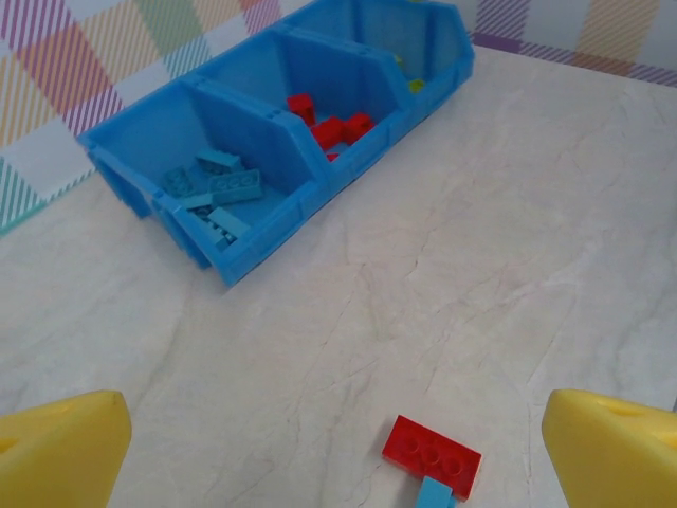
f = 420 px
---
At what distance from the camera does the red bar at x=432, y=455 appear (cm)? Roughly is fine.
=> 30 cm from the camera.
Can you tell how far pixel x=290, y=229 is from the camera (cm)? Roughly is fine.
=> The depth is 44 cm.
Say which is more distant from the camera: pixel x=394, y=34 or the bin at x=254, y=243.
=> Pixel x=394, y=34 sits farther back.
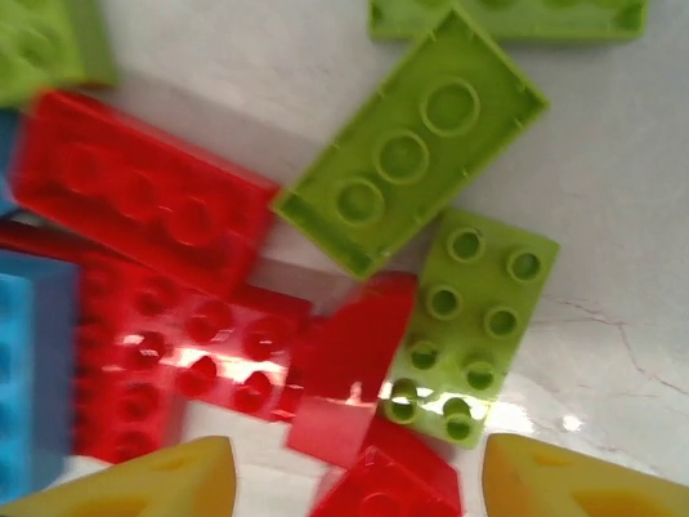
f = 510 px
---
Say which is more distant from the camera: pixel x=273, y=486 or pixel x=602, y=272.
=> Pixel x=273, y=486, by depth.
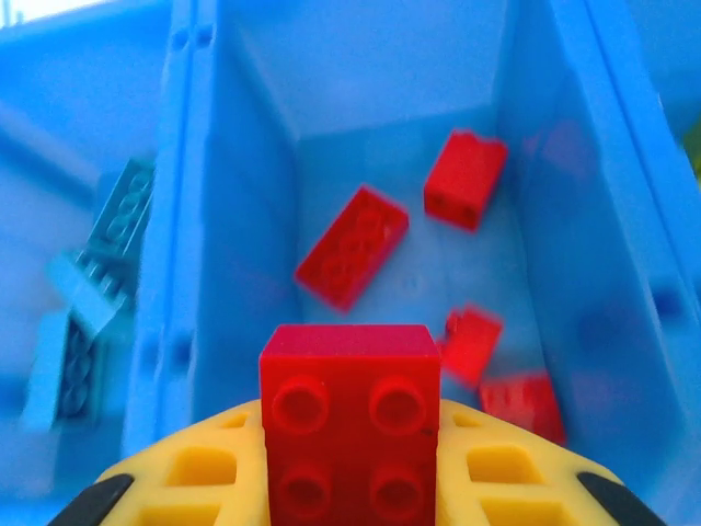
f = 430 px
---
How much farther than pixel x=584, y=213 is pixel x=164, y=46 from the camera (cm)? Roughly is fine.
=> About 6 cm further away.
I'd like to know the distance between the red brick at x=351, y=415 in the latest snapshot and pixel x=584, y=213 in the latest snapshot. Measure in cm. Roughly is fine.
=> About 12 cm.
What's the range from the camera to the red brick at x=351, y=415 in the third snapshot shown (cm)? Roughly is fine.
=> Looks like 7 cm.
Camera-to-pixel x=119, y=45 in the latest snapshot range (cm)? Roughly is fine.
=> That's 21 cm.
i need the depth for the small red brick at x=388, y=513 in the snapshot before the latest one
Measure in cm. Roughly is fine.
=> Close to 14 cm.
